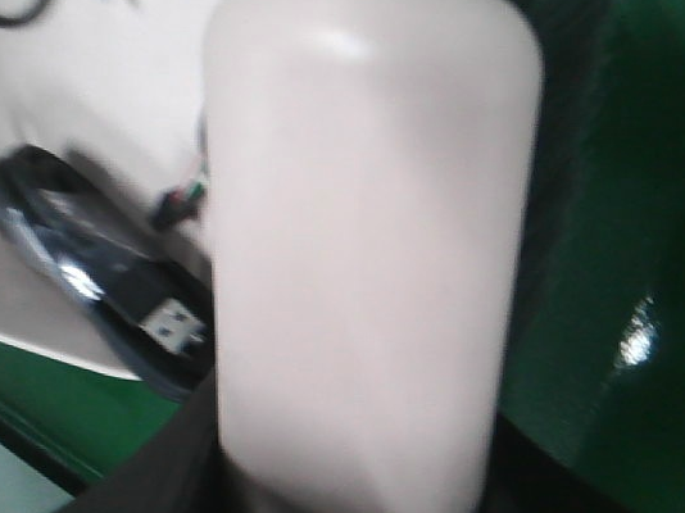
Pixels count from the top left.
**Question:** Determine whether the surface at (x=8, y=323) is located at a distance greater than 14 inches from the camera. True or false?
**Answer:** False.

**Question:** Is the surface at (x=611, y=468) less than 4 inches out from the lens? True or false?
**Answer:** False.

**Question:** Estimate depth: the surface at (x=647, y=473). A rough figure will do. Spell it out.
**Answer:** Seven inches.

